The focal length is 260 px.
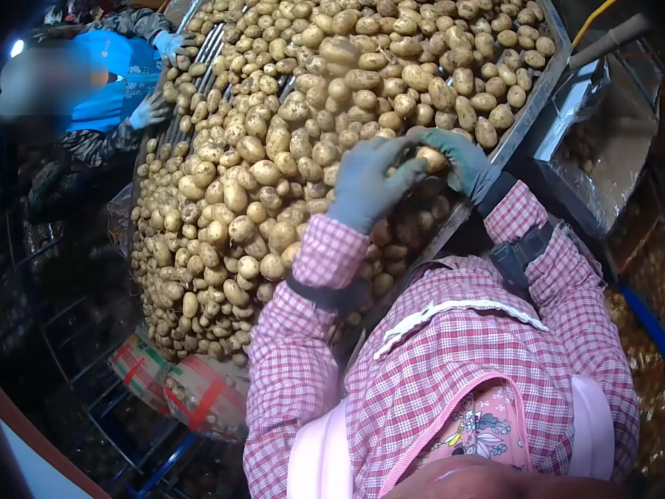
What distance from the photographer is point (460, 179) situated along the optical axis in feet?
1.095

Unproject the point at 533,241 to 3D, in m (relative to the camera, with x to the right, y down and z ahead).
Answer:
(0.276, -0.015, 0.271)

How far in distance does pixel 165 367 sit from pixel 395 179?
1.258m

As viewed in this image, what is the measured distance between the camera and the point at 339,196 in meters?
0.341

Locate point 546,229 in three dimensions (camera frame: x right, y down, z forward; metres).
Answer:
(0.297, -0.034, 0.263)

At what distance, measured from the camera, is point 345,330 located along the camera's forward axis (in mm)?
623

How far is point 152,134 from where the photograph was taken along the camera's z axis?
0.711 meters

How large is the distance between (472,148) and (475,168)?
0.034 metres

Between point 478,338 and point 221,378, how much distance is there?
2.861 feet

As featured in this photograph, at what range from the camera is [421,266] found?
46.0cm

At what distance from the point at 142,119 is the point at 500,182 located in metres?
0.972

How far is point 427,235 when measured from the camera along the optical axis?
1.569 ft

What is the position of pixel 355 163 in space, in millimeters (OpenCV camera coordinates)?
(31, -115, 326)

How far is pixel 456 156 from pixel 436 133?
4.9 cm

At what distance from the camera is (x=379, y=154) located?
0.316 m

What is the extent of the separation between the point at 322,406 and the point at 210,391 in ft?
2.266

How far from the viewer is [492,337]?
6.33 inches

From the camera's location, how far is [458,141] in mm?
317
